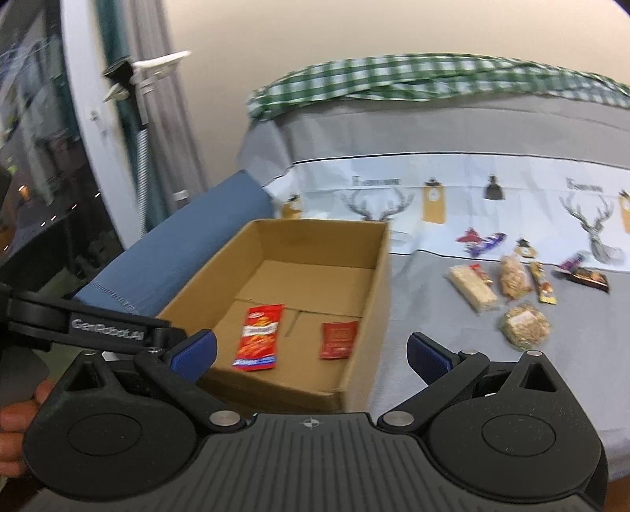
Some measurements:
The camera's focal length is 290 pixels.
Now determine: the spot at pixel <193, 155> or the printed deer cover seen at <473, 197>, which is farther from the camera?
the spot at pixel <193, 155>

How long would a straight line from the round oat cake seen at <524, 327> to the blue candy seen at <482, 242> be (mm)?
roughly 258 millimeters

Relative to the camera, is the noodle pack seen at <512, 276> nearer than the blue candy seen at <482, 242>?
yep

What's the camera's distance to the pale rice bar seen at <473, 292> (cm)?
roughly 46 centimeters

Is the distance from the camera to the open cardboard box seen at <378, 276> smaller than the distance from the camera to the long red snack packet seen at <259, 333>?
yep

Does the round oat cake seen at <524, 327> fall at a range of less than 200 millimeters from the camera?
nope

